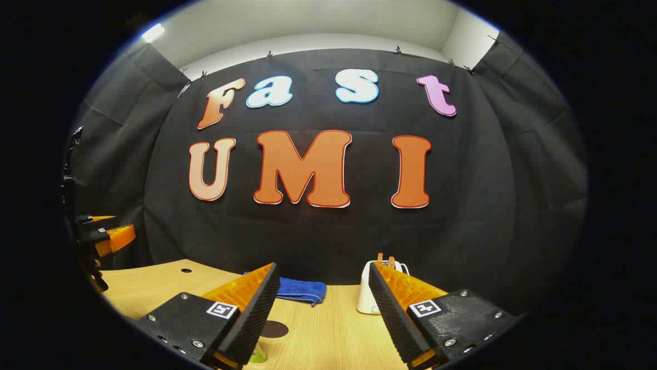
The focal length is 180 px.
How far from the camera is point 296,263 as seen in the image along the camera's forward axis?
583 millimetres

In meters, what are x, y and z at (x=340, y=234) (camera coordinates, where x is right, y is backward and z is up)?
(0.041, -0.575, -0.189)

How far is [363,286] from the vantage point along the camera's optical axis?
0.404 meters

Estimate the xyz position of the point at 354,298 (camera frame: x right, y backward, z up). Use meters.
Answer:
(0.095, -0.498, -0.444)

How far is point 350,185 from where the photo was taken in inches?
22.96

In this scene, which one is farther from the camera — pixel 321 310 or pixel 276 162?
pixel 276 162

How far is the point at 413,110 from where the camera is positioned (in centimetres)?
64.0

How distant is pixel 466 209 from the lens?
1.827ft

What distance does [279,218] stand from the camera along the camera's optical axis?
589 mm

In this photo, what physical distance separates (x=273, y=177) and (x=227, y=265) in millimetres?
484

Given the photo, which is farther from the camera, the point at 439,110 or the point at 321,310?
the point at 439,110

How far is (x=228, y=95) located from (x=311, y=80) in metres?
0.438

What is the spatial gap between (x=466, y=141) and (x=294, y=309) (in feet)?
3.279

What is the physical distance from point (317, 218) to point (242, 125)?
0.539m

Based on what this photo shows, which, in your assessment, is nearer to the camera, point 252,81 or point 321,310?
point 321,310

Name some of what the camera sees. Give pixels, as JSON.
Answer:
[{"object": "dark round coaster", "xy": [274, 329]}]

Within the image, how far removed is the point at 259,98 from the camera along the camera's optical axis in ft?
2.308

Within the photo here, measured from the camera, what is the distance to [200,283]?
44.9 centimetres
